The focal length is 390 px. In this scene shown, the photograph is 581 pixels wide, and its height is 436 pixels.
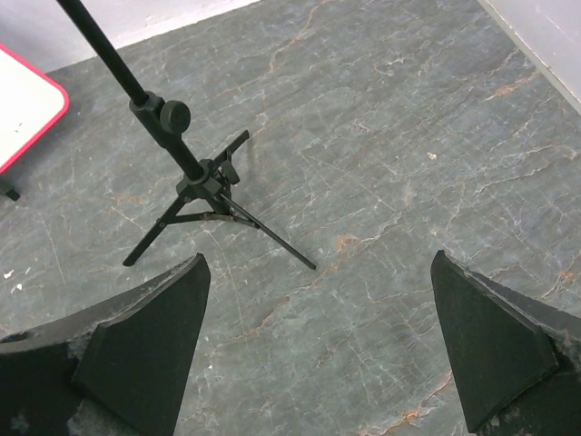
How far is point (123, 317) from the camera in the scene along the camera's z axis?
0.091 m

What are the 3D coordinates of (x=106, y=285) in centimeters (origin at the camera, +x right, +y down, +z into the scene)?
(-17.5, 6.5, 39.2)

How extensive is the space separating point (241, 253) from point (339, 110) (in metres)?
0.194

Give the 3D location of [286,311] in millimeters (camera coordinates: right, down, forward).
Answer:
(-3, 78, 331)

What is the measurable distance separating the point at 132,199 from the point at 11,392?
0.408 metres

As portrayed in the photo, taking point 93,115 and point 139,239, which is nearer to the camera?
point 139,239

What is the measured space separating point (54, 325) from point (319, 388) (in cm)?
24.2

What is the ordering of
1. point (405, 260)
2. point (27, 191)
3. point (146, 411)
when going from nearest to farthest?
point (146, 411) → point (405, 260) → point (27, 191)

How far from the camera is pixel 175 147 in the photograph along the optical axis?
298 mm

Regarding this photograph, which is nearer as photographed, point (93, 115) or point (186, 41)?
point (93, 115)

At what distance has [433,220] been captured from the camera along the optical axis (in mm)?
339

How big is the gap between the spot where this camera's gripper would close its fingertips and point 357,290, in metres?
0.186

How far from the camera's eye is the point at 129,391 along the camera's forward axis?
92 mm

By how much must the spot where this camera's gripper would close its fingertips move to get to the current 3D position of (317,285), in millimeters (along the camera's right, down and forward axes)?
(12, 41, 186)

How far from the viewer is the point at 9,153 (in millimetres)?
487

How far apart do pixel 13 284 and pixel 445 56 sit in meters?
0.526

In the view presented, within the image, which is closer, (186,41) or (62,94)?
(62,94)

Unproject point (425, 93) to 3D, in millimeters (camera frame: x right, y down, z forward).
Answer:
(148, -137, 418)

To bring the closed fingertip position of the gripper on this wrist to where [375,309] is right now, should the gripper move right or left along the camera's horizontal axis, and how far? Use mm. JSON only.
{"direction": "right", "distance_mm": 58}

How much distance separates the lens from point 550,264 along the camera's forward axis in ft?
0.963

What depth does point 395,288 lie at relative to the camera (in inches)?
12.46

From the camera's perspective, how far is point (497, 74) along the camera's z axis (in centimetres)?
40.7

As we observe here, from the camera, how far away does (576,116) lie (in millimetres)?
355

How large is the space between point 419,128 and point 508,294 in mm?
327

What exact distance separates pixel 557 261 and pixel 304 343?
0.212 m

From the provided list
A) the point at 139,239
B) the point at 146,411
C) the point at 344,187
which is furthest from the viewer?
the point at 139,239

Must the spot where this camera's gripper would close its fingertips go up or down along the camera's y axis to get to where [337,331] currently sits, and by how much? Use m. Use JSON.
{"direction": "down", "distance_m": 0.074}
